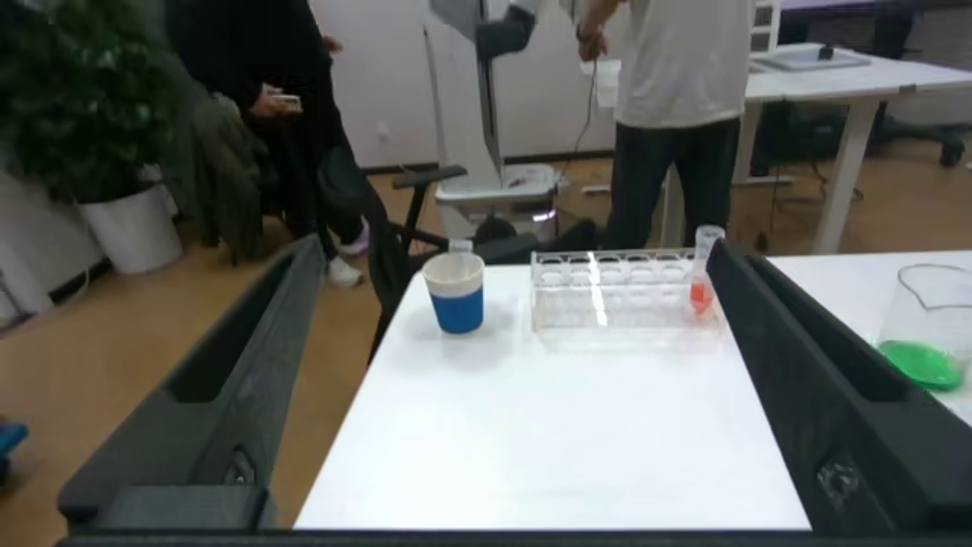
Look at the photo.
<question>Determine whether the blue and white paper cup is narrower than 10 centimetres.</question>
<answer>Yes.</answer>
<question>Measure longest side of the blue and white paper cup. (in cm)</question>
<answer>Based on the photo, the length of the blue and white paper cup is estimated at 10.3 centimetres.</answer>
